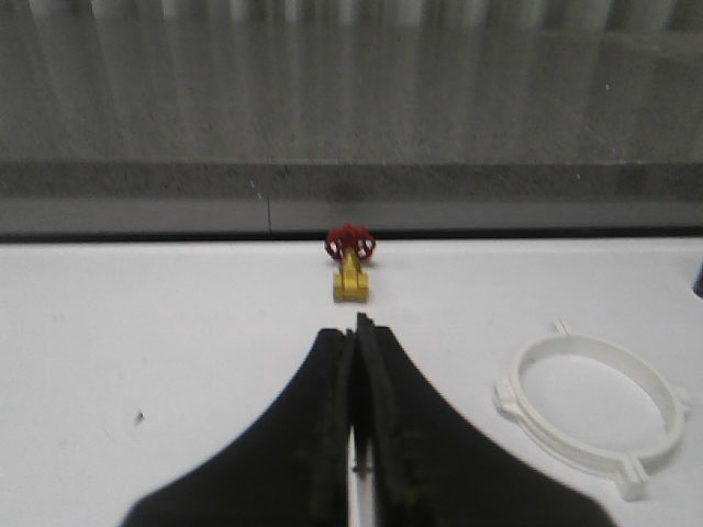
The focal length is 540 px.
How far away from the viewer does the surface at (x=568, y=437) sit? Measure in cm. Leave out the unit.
37.4

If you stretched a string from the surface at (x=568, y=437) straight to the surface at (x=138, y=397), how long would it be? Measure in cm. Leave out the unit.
31.6

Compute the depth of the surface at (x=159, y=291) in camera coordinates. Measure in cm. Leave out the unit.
52.9

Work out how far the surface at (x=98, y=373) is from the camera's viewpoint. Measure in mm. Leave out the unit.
436

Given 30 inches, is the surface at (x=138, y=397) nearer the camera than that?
yes

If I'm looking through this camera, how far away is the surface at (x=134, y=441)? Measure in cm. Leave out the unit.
38.3

